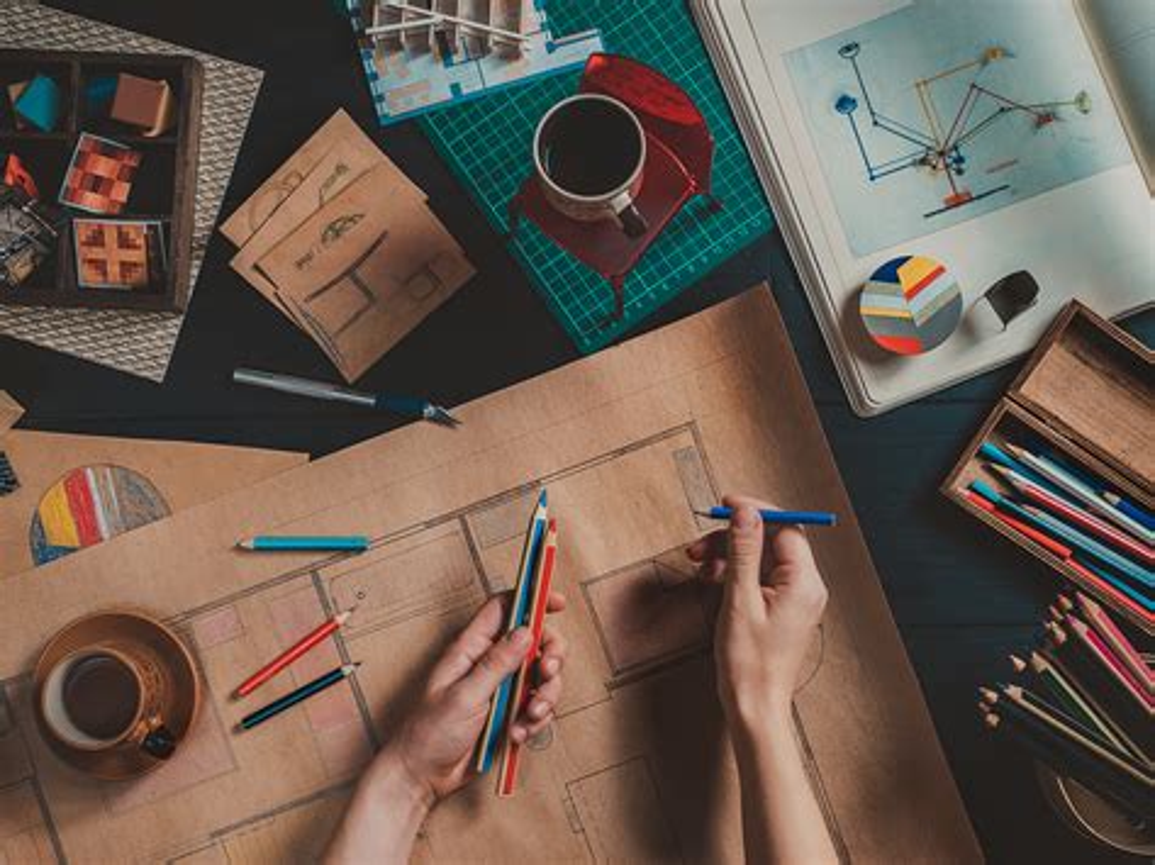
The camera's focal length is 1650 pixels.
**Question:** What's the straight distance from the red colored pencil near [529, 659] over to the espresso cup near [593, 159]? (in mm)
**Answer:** 299 mm

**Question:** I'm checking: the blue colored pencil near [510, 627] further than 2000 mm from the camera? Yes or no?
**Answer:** No

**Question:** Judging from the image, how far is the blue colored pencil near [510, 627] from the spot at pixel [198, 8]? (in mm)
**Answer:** 445 mm

